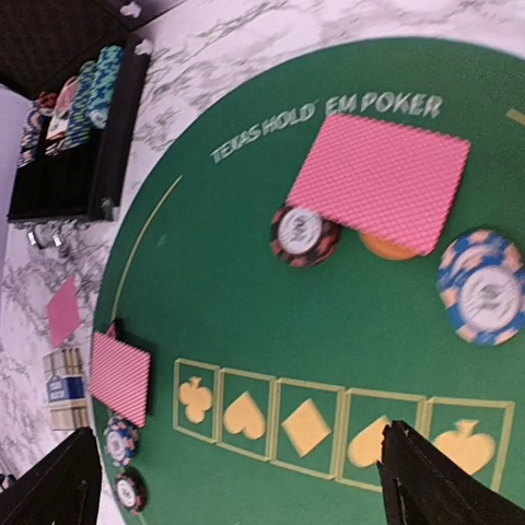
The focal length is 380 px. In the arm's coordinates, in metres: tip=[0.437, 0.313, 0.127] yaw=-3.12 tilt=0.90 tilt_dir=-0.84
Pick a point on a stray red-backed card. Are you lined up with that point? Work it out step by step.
Stray red-backed card: pixel (380, 177)
Where the gripper would land if it went straight down: (377, 388)
Gap right in the picture: about 0.011 m
Gap up in the picture: about 0.109 m
Picture right, in the arm's axes = (cos(yaw), sin(yaw)) = (cos(-3.12), sin(-3.12)) = (-1.000, -0.022)
Picture up, in the arm's axes = (-sin(yaw), cos(yaw)) = (0.022, -1.000)
Move = gap right * picture right + gap up * picture up = 0.011 * (-1.000, -0.022) + 0.109 * (0.022, -1.000) = (-0.009, -0.109) m
Target = tip + move = (0.437, 0.313) + (-0.009, -0.109) = (0.428, 0.204) m
Distance to move = sqrt((-0.009)^2 + (-0.109)^2) = 0.109 m
Lined up (within 0.02 m)? 0.109 >= 0.02, so no
